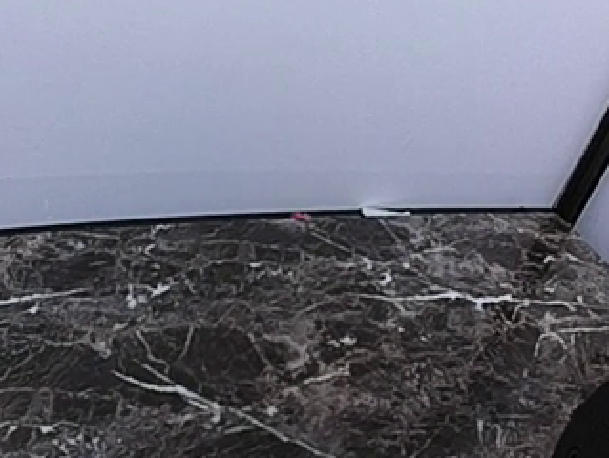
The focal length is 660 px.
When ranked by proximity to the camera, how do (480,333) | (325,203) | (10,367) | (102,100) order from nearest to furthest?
1. (10,367)
2. (102,100)
3. (480,333)
4. (325,203)

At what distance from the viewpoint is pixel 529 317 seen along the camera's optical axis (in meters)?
0.64

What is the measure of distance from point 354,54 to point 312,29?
0.183ft

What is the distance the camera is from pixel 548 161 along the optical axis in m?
0.86

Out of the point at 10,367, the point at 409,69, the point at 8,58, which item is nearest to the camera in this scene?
the point at 10,367

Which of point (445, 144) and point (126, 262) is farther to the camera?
point (445, 144)

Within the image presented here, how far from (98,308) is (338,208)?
0.33m

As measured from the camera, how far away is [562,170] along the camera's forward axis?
0.89 m

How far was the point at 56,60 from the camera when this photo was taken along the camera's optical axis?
0.49 metres

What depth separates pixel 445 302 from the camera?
61.6cm

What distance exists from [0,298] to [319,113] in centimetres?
34.8

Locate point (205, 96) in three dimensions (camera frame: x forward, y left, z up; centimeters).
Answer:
(57.7, 8.8, 12.0)

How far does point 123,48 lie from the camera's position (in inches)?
20.21

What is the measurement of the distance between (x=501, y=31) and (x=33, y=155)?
49.4 cm

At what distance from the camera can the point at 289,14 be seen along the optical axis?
1.844 ft

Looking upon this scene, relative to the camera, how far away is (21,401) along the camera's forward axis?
39.2 centimetres

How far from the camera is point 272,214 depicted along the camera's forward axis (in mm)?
662

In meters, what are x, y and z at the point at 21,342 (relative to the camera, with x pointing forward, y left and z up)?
(0.432, 0.201, -0.077)

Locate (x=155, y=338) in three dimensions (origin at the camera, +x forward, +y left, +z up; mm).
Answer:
(474, 111, -80)

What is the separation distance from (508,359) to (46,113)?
1.504 ft

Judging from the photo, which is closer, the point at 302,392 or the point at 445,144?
the point at 302,392

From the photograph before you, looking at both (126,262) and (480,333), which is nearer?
(126,262)

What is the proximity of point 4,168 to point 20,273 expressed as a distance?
10.0 centimetres
